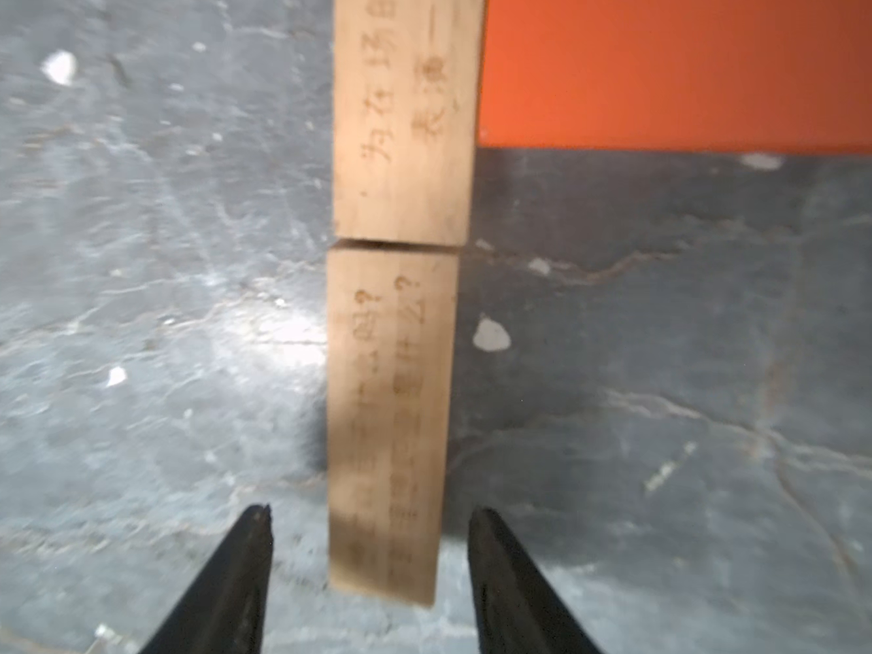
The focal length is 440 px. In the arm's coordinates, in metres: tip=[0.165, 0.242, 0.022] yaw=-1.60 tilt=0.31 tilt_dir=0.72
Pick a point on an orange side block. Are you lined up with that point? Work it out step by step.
Orange side block: at (762, 27)
Where the gripper would land: (379, 524)
Error right in the picture: about 0.054 m
Error up in the picture: about 0.089 m
Picture right, in the arm's axes = (cos(yaw), sin(yaw)) = (cos(-1.60), sin(-1.60)) = (-0.029, -1.000)
Picture up, in the arm's axes = (-sin(yaw), cos(yaw)) = (1.000, -0.029)
Move = error right * picture right + error up * picture up = 0.054 * (-0.029, -1.000) + 0.089 * (1.000, -0.029) = (0.087, -0.057) m
Goal = tip + move = (0.165, 0.242) + (0.087, -0.057) = (0.252, 0.185) m
Length of the move = sqrt(0.087^2 + (-0.057)^2) = 0.104 m
Lined up (within 0.02 m)? 0.104 >= 0.02, so no
